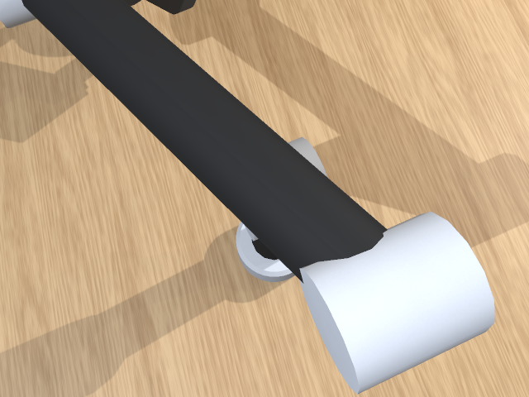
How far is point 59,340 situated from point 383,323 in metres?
0.413

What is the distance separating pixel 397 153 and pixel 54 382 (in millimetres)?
421

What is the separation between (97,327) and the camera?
528 mm

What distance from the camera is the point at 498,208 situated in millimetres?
569

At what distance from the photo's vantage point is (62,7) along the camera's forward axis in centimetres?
30.0

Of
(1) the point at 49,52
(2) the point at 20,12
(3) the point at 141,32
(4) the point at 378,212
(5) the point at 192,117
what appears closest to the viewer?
(5) the point at 192,117

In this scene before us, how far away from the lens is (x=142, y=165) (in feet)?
1.919

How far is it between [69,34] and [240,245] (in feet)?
0.895

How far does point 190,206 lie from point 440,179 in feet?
0.886

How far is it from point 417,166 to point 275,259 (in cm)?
19.5

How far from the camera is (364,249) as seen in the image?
0.221 meters

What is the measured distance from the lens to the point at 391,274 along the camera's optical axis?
20.9cm

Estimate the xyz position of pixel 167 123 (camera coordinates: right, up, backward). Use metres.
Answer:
(-0.048, 0.037, -0.265)

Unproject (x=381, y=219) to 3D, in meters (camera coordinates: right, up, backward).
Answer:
(0.123, -0.022, -0.565)

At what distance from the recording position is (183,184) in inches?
22.73

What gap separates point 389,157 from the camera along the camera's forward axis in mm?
588

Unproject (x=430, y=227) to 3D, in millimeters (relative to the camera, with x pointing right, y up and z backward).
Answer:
(68, -12, -221)

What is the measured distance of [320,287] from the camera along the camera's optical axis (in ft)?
0.691

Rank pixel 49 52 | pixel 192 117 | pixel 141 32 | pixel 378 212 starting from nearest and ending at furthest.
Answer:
pixel 192 117, pixel 141 32, pixel 378 212, pixel 49 52

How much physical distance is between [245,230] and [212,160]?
0.909 ft

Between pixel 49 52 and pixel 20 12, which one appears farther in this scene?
pixel 49 52

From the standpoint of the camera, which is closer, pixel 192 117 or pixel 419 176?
pixel 192 117
